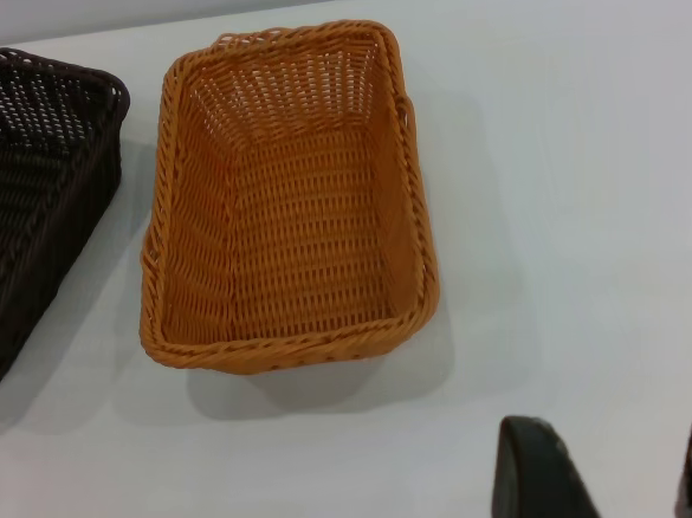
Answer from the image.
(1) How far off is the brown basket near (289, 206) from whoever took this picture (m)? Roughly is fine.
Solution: 0.59 m
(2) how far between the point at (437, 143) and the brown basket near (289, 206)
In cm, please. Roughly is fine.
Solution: 14 cm
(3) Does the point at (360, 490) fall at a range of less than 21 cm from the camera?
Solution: no
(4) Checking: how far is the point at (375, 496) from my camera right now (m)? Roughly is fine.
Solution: 0.46 m
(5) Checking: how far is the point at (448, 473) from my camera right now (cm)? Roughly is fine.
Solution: 47 cm
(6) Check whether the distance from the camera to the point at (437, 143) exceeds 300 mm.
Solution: yes
